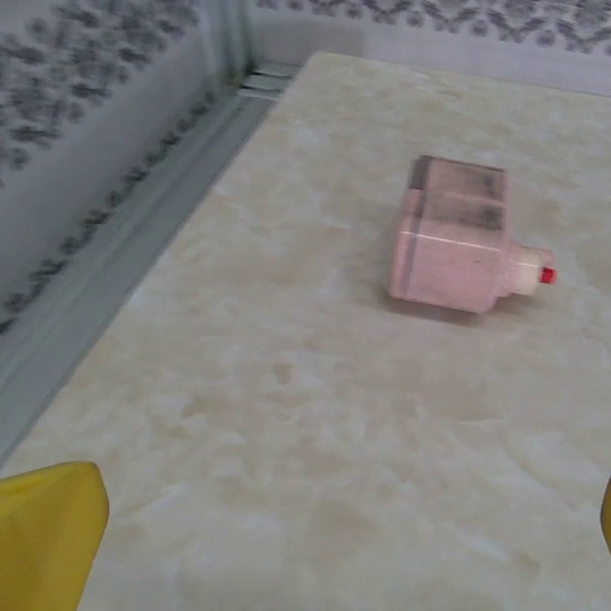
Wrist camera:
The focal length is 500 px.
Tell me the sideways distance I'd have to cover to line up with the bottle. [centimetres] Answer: right: 5.3 cm
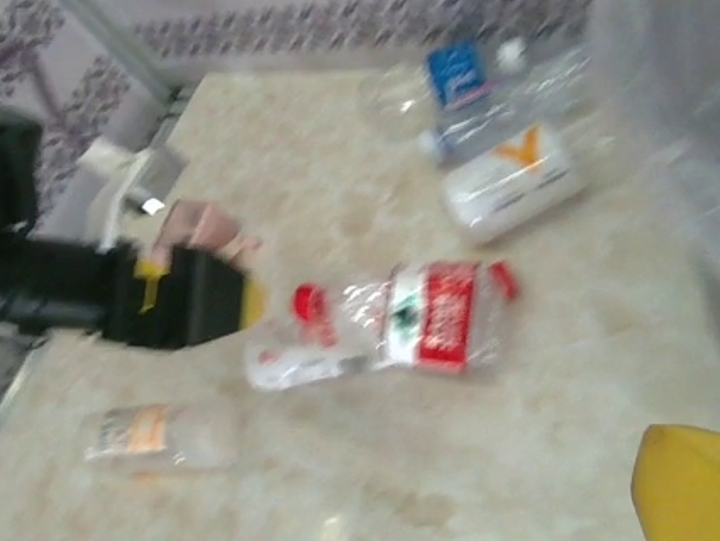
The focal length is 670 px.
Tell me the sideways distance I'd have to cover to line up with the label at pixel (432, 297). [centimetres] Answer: right: 10.0 cm
